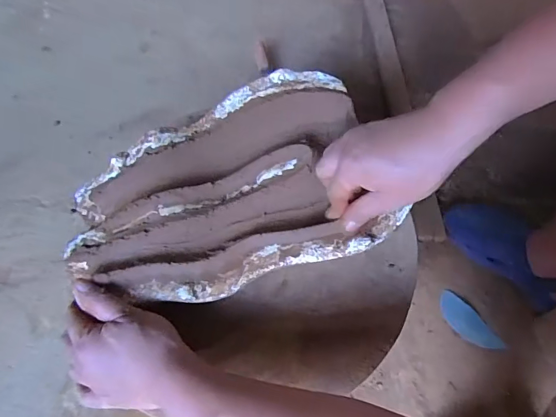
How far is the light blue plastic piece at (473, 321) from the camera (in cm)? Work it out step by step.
Endpoints: (444, 289), (498, 349)
Physical size ≈ 13.7 cm
Size in pixels = √((498 - 444)² + (349 - 289)²) = 81 px
Focal length ≈ 400 px
Distance = focal length × physical size / size in pixels = 400 × 13.7 / 81 = 67.7 cm
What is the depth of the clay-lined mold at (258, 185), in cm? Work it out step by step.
Endpoints: (66, 264), (357, 120)
Physical size ≈ 35.9 cm
Size in pixels = √((357 - 66)² + (264 - 120)²) = 325 px
Distance = focal length × physical size / size in pixels = 400 × 35.9 / 325 = 44.2 cm
